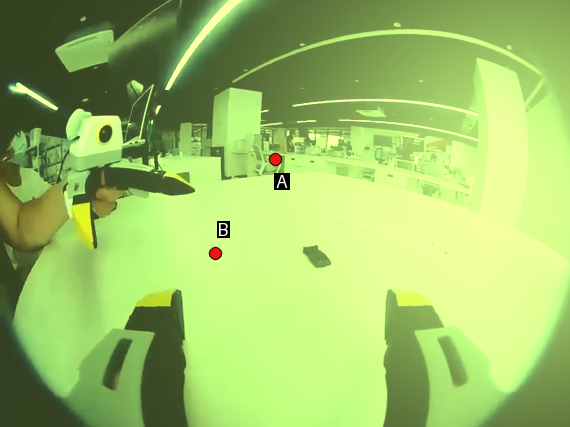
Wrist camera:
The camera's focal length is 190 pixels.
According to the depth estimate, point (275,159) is 3.56 metres from the camera.
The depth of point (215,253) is 0.22 metres.
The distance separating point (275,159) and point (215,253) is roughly 3.52 metres.
